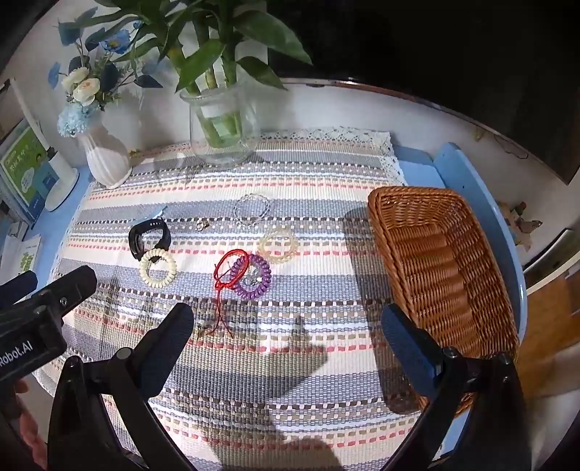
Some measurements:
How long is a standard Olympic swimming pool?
An Olympic swimming pool is 50 metres long.
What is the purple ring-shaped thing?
It looks like a beaded bracelet or a coiled hair tie.
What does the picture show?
A black gripper reaches over a cloth-covered table with several bracelet-like loops, a basket and two vases.
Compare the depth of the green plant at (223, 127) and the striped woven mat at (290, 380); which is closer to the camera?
The striped woven mat
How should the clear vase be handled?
Grip it gently and keep it upright, since it may break or spill and the stems make it top-heavy.
